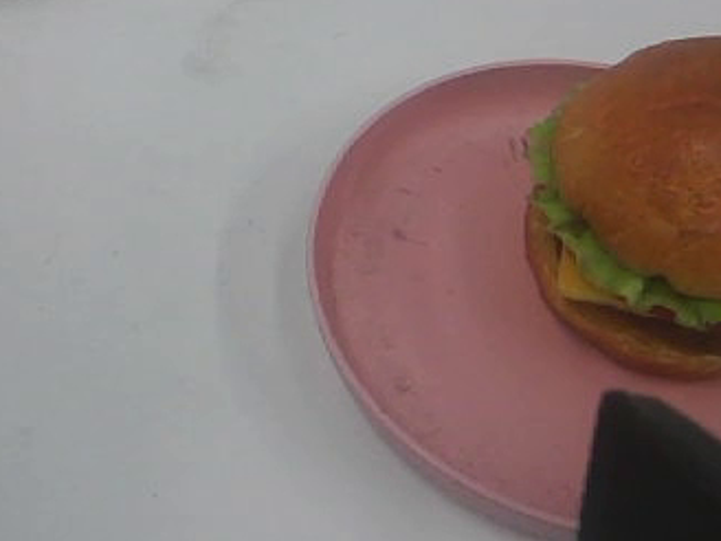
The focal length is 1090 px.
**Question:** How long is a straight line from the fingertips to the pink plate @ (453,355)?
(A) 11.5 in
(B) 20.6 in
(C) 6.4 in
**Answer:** A

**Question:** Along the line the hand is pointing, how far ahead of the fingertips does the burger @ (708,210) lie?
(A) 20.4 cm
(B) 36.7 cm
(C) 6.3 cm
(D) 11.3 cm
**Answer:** A

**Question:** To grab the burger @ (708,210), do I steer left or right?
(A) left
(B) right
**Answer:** B

